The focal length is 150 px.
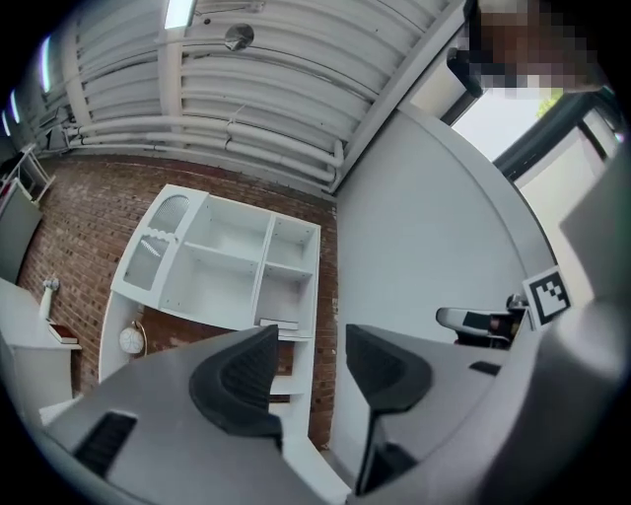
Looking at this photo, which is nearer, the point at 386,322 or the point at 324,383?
the point at 386,322

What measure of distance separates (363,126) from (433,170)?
0.88 m

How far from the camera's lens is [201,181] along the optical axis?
1088 millimetres

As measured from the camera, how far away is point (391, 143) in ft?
3.00

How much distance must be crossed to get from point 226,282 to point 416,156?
136.1cm

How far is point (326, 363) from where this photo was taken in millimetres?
889

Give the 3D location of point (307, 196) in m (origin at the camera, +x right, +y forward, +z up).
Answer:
(-0.082, 1.493, 0.574)

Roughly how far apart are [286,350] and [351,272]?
2.256ft

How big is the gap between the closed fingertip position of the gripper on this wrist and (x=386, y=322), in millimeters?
723

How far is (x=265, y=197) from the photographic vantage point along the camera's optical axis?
1281mm

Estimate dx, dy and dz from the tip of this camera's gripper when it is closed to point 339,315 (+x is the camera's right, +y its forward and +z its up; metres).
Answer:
(0.177, 0.948, -0.422)

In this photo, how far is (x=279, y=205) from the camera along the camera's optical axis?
4.276ft

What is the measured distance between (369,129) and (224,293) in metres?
1.66

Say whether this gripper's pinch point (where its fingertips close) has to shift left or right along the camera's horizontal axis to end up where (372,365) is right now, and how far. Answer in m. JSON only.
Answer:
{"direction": "right", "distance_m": 0.029}

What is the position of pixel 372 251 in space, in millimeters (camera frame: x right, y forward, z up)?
(365, 916, 5)

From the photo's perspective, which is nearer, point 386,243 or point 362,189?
point 386,243

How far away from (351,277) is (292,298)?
443mm

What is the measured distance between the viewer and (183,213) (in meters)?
0.62

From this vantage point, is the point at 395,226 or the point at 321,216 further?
the point at 321,216

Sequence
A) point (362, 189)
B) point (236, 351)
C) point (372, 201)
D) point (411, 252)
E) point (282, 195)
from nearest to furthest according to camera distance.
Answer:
point (236, 351) < point (411, 252) < point (372, 201) < point (362, 189) < point (282, 195)

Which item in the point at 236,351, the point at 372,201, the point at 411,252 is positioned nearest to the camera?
the point at 236,351

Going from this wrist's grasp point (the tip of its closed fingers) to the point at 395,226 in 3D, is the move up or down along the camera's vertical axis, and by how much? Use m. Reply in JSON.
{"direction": "up", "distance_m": 0.197}

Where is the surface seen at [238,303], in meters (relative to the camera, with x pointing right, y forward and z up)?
(-0.450, 0.791, -0.302)

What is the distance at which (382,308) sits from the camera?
722 mm

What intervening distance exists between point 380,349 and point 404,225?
2.628 ft

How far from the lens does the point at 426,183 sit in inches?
24.23

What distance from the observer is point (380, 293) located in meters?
0.77
